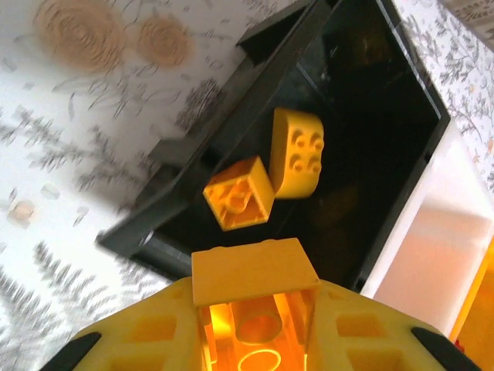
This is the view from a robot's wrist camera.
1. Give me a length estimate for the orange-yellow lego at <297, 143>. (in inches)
2 inches.
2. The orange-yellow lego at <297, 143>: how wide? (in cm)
3 centimetres.
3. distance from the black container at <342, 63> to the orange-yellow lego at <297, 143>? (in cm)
6 centimetres.
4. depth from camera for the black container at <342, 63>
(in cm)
20 centimetres.
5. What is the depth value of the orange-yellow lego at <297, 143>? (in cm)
20 centimetres.
